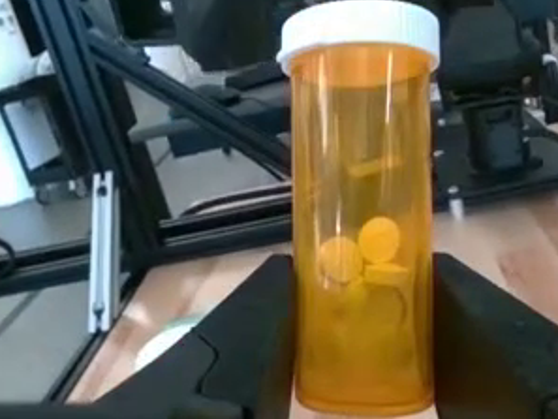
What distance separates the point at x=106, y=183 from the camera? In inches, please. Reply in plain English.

The depth of the point at x=106, y=183 is 22.9 in.

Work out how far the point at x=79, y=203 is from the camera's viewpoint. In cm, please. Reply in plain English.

The z-distance from the camera to the point at x=79, y=203 is 386.9 cm.

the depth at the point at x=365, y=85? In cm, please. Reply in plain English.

The estimated depth of the point at x=365, y=85 from the camera is 9.4 cm.

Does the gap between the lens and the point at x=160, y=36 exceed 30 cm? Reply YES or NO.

NO

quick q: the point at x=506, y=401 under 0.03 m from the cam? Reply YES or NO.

NO

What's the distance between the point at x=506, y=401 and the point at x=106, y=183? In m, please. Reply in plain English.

The 3D distance between the point at x=506, y=401 and the point at x=106, y=183 comes to 0.547 m.

